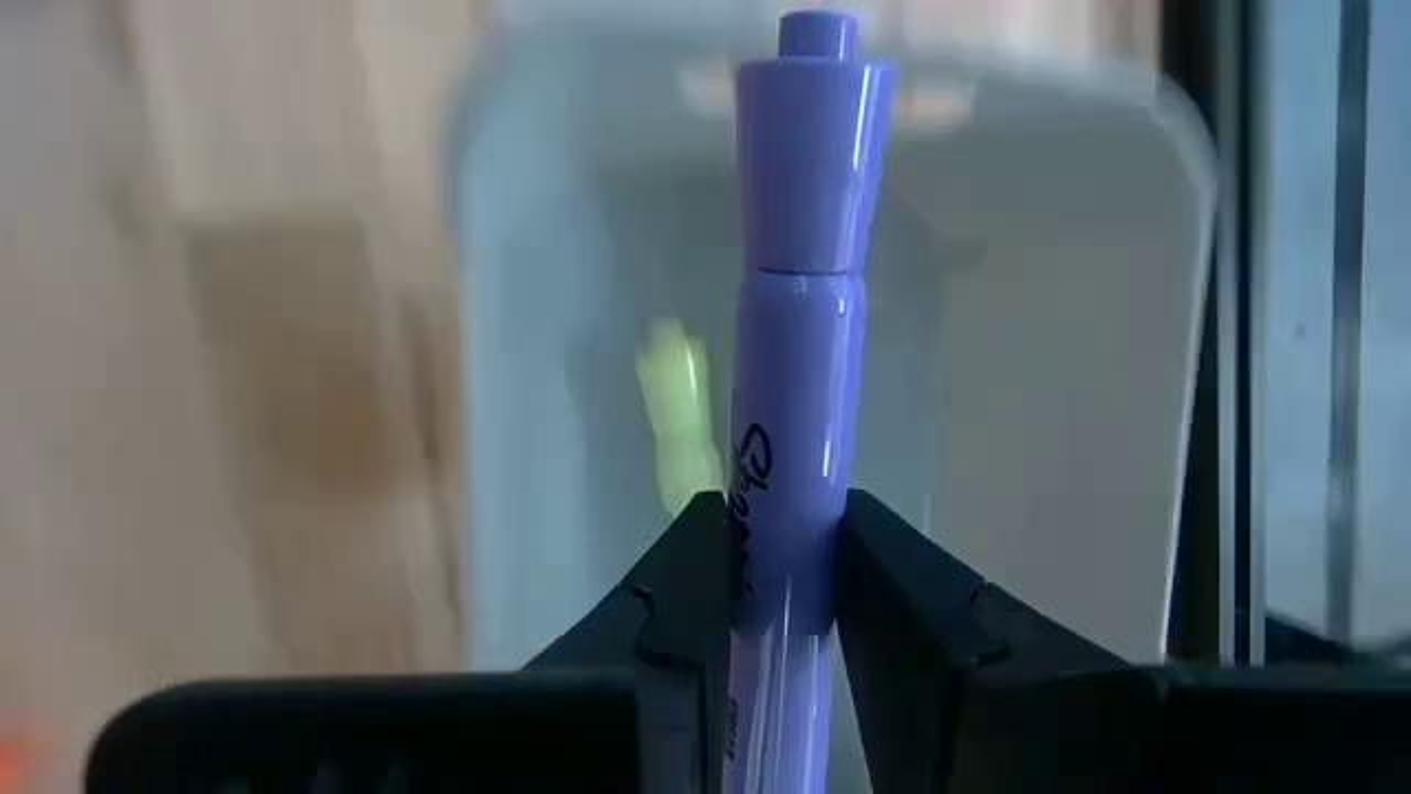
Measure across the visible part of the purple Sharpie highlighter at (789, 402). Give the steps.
True size ≈ 1.6 cm
Edge pixels: (732, 401), (856, 404)
Size in pixels = √((856 - 732)² + (404 - 401)²) = 124 px
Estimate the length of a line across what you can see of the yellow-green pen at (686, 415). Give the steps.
True size ≈ 1.6 cm
Edge pixels: (648, 422), (712, 411)
Size in pixels = √((712 - 648)² + (422 - 411)²) = 65 px
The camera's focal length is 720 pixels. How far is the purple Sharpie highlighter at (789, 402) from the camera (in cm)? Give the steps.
Distance = focal length × true size / size in pixels = 720 × 1.6 / 124 = 9.3 cm
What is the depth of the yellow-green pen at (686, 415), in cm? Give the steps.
Distance = focal length × true size / size in pixels = 720 × 1.6 / 65 = 17.7 cm
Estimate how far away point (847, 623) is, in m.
0.089
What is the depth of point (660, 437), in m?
0.177
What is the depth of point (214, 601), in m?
0.169
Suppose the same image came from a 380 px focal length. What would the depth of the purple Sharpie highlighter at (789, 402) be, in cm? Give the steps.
Distance = focal length × true size / size in pixels = 380 × 1.6 / 124 = 4.9 cm
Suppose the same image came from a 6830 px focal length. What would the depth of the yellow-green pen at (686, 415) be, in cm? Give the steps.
Distance = focal length × true size / size in pixels = 6830 × 1.6 / 65 = 168.1 cm
